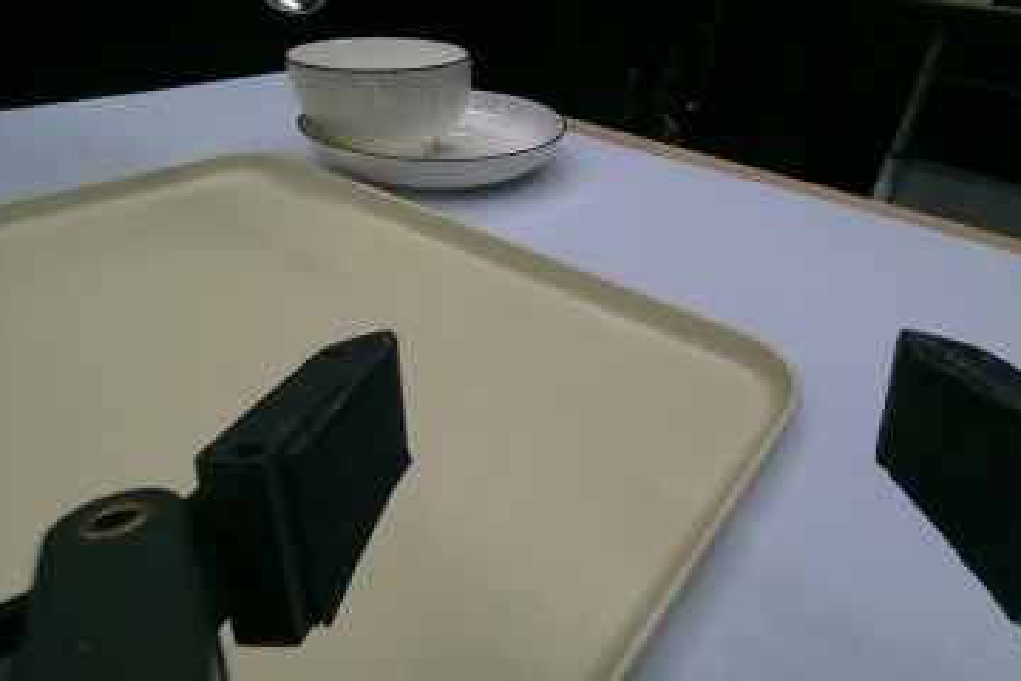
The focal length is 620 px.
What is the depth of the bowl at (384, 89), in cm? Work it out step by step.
Actual span ≈ 9.9 cm
Edges: (299, 97), (466, 97)
Span in pixels = 466 − 299 = 167 px
Distance from the camera = focal length × actual span / span in pixels = 620 × 9.9 / 167 = 36.8 cm
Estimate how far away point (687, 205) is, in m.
0.398
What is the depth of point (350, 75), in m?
0.346
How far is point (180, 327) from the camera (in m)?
0.251
